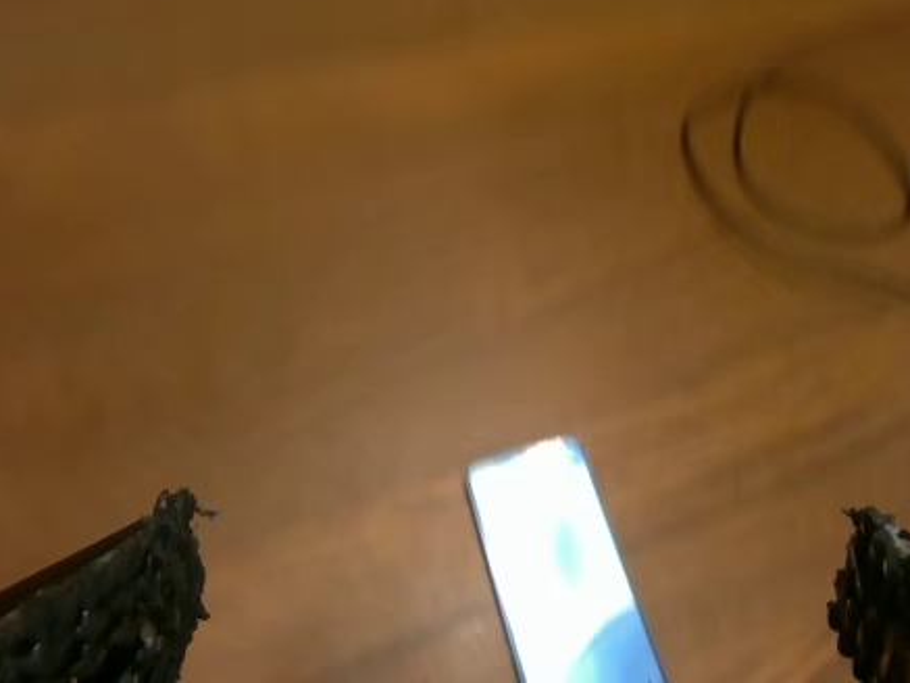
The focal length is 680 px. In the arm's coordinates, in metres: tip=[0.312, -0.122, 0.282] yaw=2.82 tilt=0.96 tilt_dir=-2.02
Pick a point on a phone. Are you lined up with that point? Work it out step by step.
Phone: at (579, 640)
Spot straight below the gripper: (426, 637)
Error right in the picture ≈ 0.083 m
Error up in the picture ≈ -0.001 m
Picture right, in the arm's axes = (cos(yaw), sin(yaw)) = (cos(2.82), sin(2.82)) = (-0.949, 0.316)
Picture up, in the arm's axes = (-sin(yaw), cos(yaw)) = (-0.316, -0.949)
Move = error right · picture right + error up · picture up = 0.083 · (-0.949, 0.316) + (-0.001) · (-0.316, -0.949) = (-0.078, 0.027) m
Target = tip + move = (0.312, -0.122) + (-0.078, 0.027) = (0.234, -0.095) m
Length of the move = √((-0.078)² + 0.027²) = 0.083 m
Lined up (within 0.02 m)? 0.083 ≥ 0.02, so no
